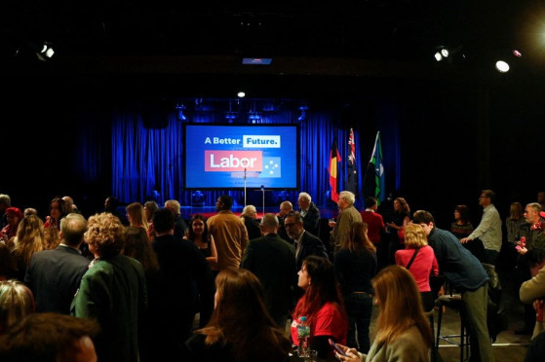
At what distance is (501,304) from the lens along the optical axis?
763 centimetres

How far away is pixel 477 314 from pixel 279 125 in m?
11.7

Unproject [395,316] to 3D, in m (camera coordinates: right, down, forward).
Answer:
(0.54, 0.60, 2.49)

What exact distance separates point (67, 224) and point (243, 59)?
723 centimetres

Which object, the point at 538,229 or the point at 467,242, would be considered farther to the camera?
the point at 467,242

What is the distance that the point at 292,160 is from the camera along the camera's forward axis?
52.7 ft

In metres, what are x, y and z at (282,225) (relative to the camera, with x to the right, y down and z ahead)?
(0.14, 0.64, 8.16)

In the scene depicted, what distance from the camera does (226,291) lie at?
2232mm

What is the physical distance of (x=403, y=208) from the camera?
8.85 m

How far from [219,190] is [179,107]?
9.76 feet

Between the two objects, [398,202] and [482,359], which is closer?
[482,359]

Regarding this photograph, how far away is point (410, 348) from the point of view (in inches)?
94.6

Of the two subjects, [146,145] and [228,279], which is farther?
[146,145]

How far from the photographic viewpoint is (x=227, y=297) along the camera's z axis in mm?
2212

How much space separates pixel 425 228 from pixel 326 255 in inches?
35.1

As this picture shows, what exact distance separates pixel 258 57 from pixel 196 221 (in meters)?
4.76

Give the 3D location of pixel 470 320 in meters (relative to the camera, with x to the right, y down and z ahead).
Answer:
(1.69, 1.19, 4.82)

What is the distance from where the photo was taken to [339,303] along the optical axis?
3.61 meters

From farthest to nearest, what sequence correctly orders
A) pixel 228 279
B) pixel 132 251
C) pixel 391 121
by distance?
pixel 391 121 > pixel 132 251 > pixel 228 279

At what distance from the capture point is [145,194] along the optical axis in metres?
17.7

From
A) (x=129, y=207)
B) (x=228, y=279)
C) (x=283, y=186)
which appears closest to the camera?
(x=228, y=279)

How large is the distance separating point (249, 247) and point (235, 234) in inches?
53.0

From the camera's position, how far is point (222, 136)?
15804 mm
